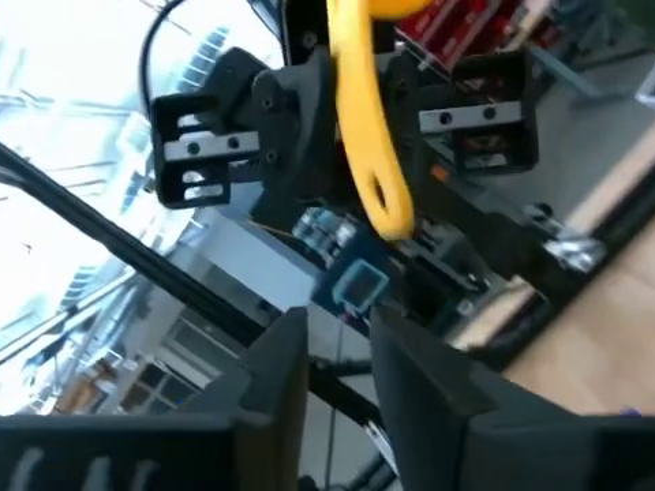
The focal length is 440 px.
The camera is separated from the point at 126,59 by 10 feet.
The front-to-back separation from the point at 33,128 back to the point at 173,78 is 3 feet.
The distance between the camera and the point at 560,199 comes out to 8 feet.
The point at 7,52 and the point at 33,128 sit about 2 feet from each other.
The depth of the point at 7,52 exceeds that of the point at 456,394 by 7 feet.
